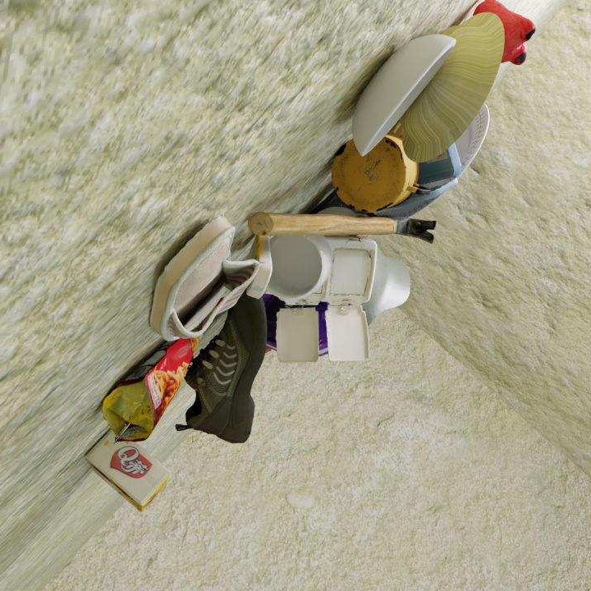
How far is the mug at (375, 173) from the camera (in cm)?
96.6
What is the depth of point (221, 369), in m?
1.062
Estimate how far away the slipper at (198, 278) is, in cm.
73.3
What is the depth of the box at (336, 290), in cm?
105.5
